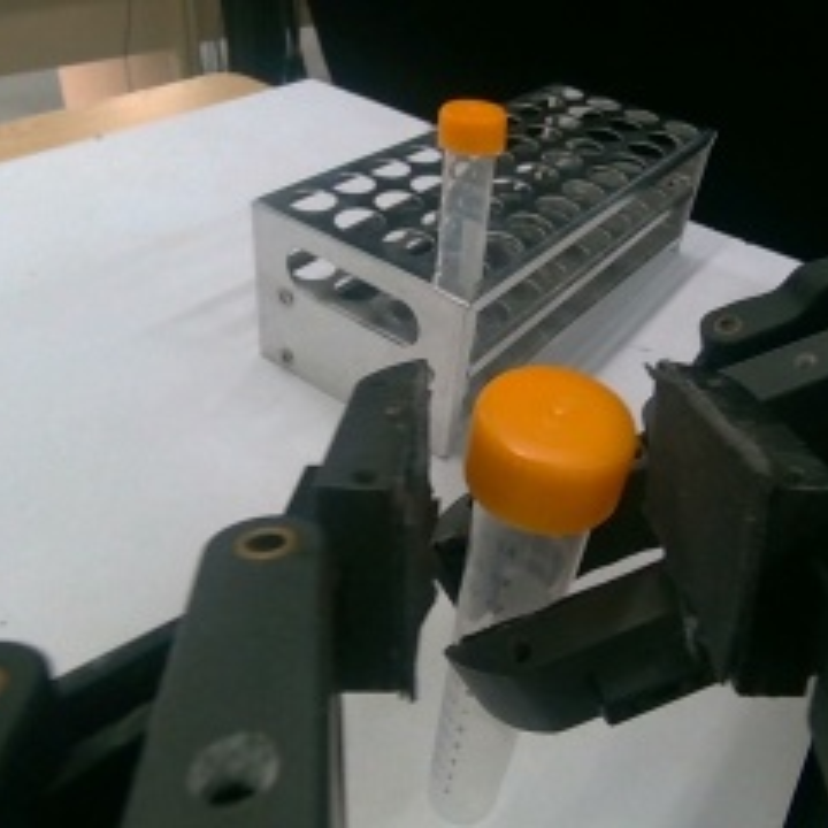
### Would the lens need a shorter focus distance for the centrifuge tube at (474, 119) than for the orange cap at (553, 439)?
no

### Suppose you list the objects from nearest to farthest relative to the camera. Is the orange cap at (553, 439) listed later than the centrifuge tube?
no

### If this photo were mirrored left to right, would the orange cap at (553, 439) end up on the left half?
yes

